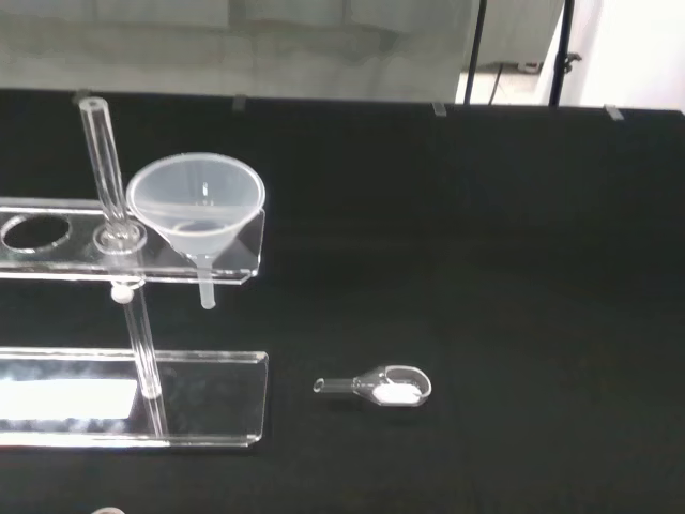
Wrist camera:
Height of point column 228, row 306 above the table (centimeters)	0
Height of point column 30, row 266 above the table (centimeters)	18
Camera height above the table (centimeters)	48
